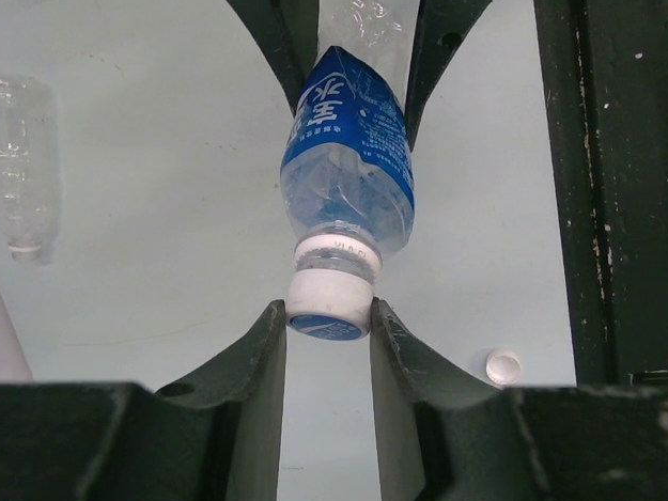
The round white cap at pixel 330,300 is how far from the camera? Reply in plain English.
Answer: 0.133 m from the camera.
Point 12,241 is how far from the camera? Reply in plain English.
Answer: 0.488 m from the camera.
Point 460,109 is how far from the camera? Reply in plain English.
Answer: 0.350 m from the camera.
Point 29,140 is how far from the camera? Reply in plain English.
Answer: 0.460 m from the camera.
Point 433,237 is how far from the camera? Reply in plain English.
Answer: 0.383 m from the camera.
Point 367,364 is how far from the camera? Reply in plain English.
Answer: 0.087 m from the camera.
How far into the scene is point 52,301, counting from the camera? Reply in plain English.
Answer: Looks like 0.552 m.
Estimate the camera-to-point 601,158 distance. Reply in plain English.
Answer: The depth is 0.327 m.
